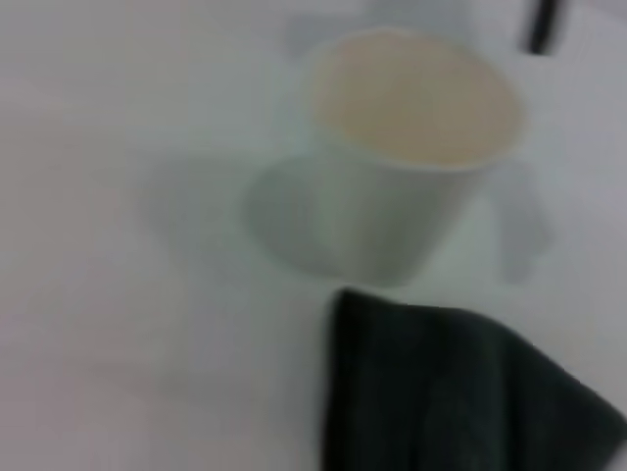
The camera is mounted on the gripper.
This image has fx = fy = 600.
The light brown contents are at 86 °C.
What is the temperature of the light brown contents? 86 °C
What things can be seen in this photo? A pale cup, a large black object, and part of a thin dark object
Can you tell how far the point @ (461, 393) is from the camera (centimetres)? Just the number. 21.2
am i right that the spot at (14, 336) is further from camera than the spot at (623, 199) Nope.
Given 30 centimetres, is the spot at (192, 398) nearer the camera than that? Yep.
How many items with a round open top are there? One
In this picture, how far from the camera is the spot at (302, 255) (centimetres)? Just the number. 25.3
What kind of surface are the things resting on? A pale, whitish, flat surface
